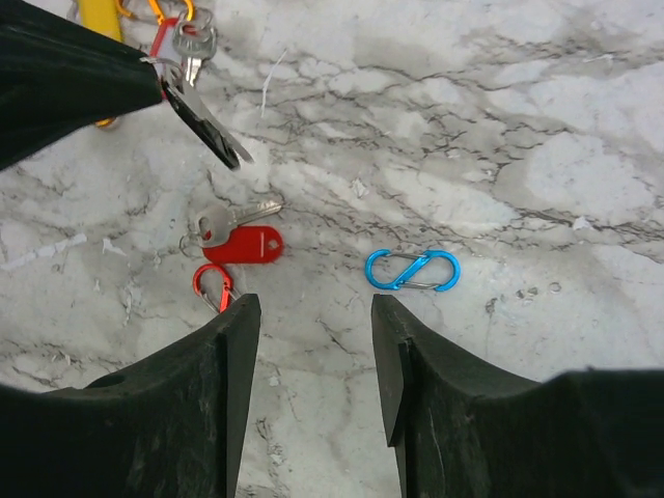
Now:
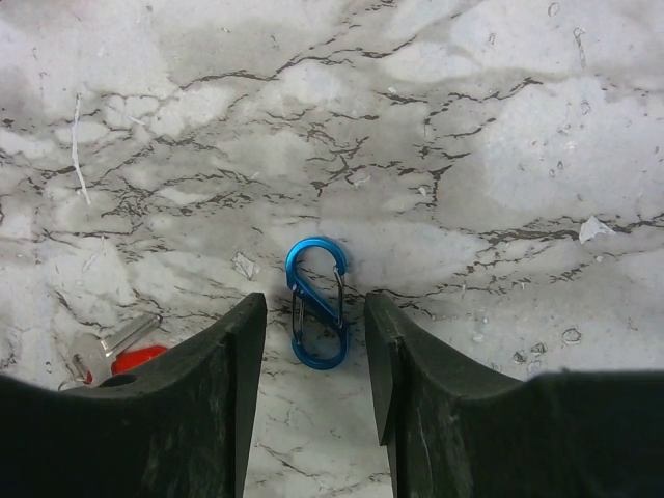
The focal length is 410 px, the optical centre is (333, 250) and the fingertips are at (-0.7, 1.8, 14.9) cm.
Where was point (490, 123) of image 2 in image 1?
[538, 146]
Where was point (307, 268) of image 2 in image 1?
[401, 200]
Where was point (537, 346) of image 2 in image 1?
[533, 289]
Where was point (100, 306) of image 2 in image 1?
[237, 188]
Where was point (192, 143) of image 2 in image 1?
[352, 101]
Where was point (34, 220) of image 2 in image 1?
[214, 116]
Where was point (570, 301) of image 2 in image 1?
[558, 264]
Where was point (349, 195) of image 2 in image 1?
[443, 162]
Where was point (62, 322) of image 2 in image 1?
[201, 192]
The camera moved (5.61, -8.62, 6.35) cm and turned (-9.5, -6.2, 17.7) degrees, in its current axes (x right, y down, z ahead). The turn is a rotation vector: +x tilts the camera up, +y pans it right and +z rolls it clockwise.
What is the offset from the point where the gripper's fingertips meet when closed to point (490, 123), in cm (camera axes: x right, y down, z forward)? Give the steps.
Match in image 1: (538, 146)
Lens distortion: small
Without the rotation = (538, 146) rotated by (9.5, 6.2, -17.7) degrees = (555, -13)
Shift in y = -13 - 123 = -136 px
Pixels from centre = -13 - 250 = -263 px
Depth = (focal length · move down - pixels from centre · move ahead) / shift = (410 · (-8.62) - (-263) · 6.35) / (-136) = (-3534.2 - (-1670.05)) / (-136) = -1864.15 / (-136) = 13.7 cm
Right of the camera = (x - centre x) · depth / focal length = (490 - 333) · 13.7 / 410 = 5.2 cm
Down from the camera = (y - centre y) · depth / focal length = (123 - 250) · 13.7 / 410 = -4.2 cm
From the fingertips = (right, down, depth) - fingertips = (5.2, -4.2, 13.7) - (-0.7, 1.8, 14.9) = (5.9, -6.0, -1.2) cm
Would the fingertips close on that exact spot? no
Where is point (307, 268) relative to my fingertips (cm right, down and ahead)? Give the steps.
Match in image 1: (401, 200)
Lens distortion: small
Without the rotation = (401, 200) rotated by (9.5, 6.2, -17.7) degrees = (420, 101)
Shift in y = 101 - 268 = -167 px
Pixels from centre = 101 - 250 = -149 px
Depth = (focal length · move down - pixels from centre · move ahead) / shift = (410 · (-8.62) - (-149) · 6.35) / (-167) = (-3534.2 - (-946.15)) / (-167) = -2588.05 / (-167) = 15.5 cm
Right of the camera = (x - centre x) · depth / focal length = (307 - 333) · 15.5 / 410 = -1.0 cm
Down from the camera = (y - centre y) · depth / focal length = (268 - 250) · 15.5 / 410 = 0.7 cm
From the fingertips = (right, down, depth) - fingertips = (-1.0, 0.7, 15.5) - (-0.7, 1.8, 14.9) = (-0.3, -1.1, 0.6) cm
Would the fingertips close on that exact spot? maybe
